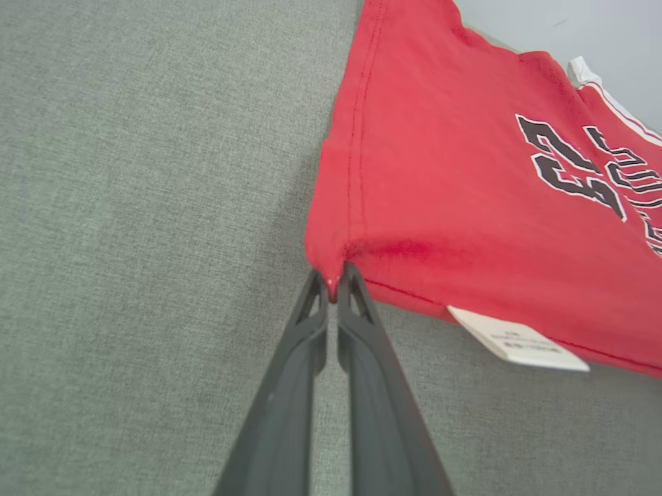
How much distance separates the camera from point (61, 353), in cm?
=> 12.0 cm
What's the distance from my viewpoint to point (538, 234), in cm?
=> 18.3 cm
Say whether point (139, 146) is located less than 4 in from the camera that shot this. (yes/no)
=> No
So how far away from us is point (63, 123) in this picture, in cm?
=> 14.3 cm
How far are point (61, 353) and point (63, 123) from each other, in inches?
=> 3.9 in
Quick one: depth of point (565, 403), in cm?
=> 18.1 cm
